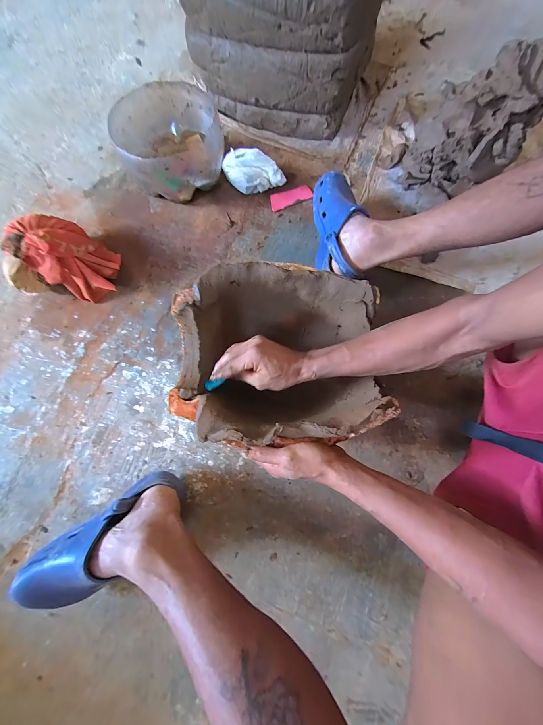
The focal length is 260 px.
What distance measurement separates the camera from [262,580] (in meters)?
0.452

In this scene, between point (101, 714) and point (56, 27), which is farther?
point (56, 27)

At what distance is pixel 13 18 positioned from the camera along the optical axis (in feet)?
3.013

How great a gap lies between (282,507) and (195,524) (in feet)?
0.528

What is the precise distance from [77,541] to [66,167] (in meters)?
0.900

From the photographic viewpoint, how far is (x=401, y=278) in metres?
0.591

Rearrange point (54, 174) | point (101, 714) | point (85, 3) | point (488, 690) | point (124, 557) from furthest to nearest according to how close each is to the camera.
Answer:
point (85, 3) > point (54, 174) > point (101, 714) > point (124, 557) > point (488, 690)

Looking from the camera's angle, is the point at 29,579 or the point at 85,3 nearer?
the point at 29,579

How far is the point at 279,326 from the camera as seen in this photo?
51.5 cm

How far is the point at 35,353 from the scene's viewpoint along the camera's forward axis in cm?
56.7

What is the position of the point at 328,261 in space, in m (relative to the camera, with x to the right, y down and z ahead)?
(0.114, -0.203, 0.528)

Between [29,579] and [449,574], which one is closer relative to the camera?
[449,574]

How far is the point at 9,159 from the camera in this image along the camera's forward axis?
718 millimetres

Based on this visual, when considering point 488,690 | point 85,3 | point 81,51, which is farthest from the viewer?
point 85,3

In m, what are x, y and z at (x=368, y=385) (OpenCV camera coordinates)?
(0.159, 0.038, 0.430)

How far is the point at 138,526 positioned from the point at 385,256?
0.612 m

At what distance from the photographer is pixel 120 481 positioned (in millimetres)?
501

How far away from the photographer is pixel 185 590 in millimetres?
335

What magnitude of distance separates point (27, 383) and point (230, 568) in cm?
55.0

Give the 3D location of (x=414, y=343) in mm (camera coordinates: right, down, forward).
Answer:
(197, -26, 359)

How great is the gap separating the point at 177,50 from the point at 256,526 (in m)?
1.349

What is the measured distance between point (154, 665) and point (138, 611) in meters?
0.085

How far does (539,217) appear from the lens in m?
0.406
